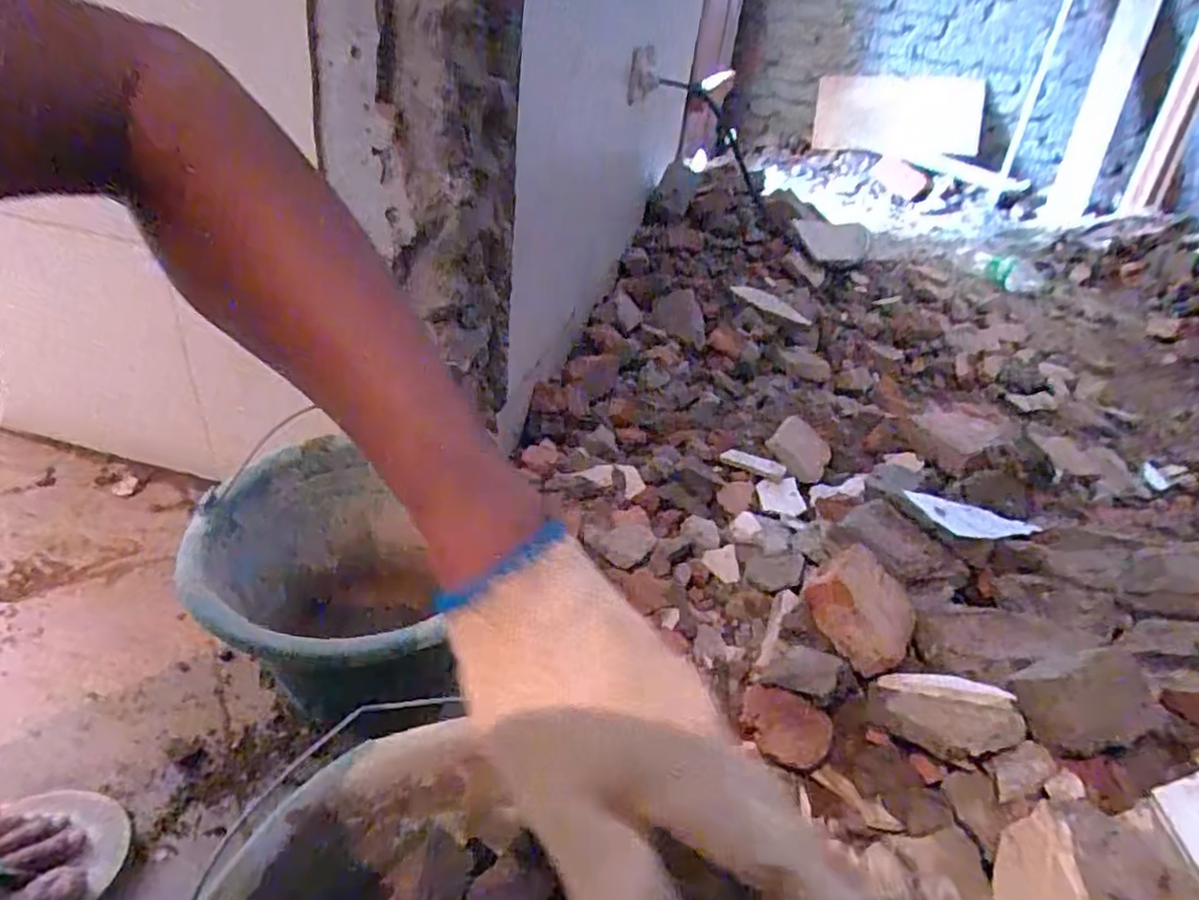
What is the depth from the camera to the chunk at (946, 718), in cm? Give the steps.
Edges: (867, 697), (1027, 738)
Physical size parallel to the image plane ≈ 11.8 cm
Size in pixels = √((1027 - 867)² + (738 - 697)²) = 165 px
Focal length ≈ 680 px
Distance = focal length · physical size / size in pixels = 680 · 11.8 / 165 = 48.6 cm
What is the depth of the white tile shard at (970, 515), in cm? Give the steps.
Edges: (901, 493), (1040, 530)
Physical size parallel to the image plane ≈ 14.7 cm
Size in pixels = √((1040 - 901)² + (530 - 493)²) = 144 px
Distance = focal length · physical size / size in pixels = 680 · 14.7 / 144 = 69.4 cm
